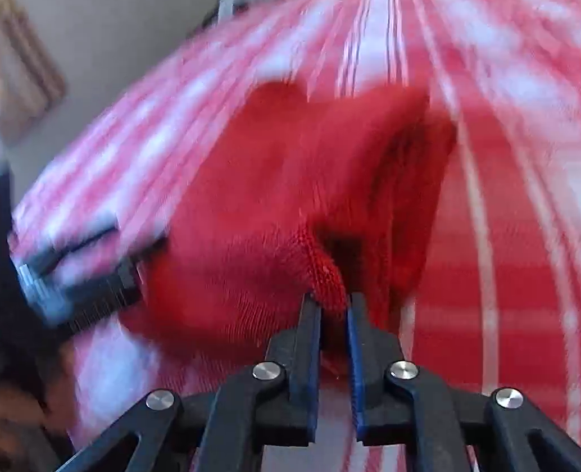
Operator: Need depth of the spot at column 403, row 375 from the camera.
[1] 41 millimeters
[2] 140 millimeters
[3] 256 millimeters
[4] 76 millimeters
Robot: 4
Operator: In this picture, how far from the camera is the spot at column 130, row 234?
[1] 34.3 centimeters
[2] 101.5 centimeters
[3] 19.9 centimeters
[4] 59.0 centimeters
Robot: 1
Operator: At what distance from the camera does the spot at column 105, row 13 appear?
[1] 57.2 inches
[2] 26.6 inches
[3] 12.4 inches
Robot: 1
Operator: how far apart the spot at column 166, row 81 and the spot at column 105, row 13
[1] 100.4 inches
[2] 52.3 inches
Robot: 2
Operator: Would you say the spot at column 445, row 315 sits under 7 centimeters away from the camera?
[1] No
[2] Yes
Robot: 1
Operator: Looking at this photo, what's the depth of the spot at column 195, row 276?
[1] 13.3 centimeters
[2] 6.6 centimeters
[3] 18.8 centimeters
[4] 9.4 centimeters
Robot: 3
